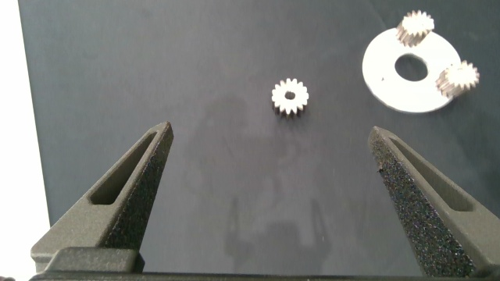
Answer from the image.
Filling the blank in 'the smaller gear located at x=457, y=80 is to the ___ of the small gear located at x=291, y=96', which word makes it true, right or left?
Right.
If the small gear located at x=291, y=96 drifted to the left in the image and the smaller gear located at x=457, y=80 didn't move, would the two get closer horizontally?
No.
